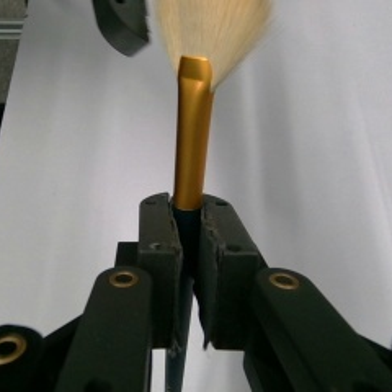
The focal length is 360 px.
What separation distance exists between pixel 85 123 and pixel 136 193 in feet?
0.216

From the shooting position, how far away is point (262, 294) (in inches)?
2.70

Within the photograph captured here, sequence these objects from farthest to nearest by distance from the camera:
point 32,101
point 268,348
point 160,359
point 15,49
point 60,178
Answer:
point 15,49, point 32,101, point 60,178, point 160,359, point 268,348

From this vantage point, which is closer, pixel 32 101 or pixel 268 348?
pixel 268 348

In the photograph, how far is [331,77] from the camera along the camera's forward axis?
27.9cm

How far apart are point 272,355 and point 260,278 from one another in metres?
0.014

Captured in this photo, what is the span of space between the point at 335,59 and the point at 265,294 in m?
0.268

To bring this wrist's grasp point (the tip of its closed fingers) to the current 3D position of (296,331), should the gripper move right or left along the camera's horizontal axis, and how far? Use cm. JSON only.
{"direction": "right", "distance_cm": 2.2}

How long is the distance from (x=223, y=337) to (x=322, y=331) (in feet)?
0.085

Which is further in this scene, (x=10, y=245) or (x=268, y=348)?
(x=10, y=245)

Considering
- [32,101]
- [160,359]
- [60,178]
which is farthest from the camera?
[32,101]

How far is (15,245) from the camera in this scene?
0.202 metres

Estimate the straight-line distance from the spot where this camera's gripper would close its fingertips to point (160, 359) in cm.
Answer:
12.0

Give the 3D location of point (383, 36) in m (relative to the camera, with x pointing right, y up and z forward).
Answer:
(0.146, 0.126, 0.302)

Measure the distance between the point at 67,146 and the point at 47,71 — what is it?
0.070m

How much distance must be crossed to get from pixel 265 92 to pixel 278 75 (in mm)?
19

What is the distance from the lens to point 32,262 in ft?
0.653

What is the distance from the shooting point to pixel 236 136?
9.82 inches

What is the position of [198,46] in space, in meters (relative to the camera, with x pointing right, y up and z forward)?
(0.000, 0.033, 0.080)

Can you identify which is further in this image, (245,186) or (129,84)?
(129,84)

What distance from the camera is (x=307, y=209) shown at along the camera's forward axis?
9.13 inches

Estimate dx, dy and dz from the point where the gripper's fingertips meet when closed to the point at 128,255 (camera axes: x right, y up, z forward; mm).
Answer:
(-10, -8, -26)

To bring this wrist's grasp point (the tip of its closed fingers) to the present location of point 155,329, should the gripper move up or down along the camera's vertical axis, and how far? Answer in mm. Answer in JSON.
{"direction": "down", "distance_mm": 22}

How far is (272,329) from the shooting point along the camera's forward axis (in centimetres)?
6.3

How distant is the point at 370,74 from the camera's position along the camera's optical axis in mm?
284

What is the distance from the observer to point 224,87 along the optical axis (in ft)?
0.875

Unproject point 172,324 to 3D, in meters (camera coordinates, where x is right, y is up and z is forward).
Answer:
(-0.005, -0.028, 0.078)
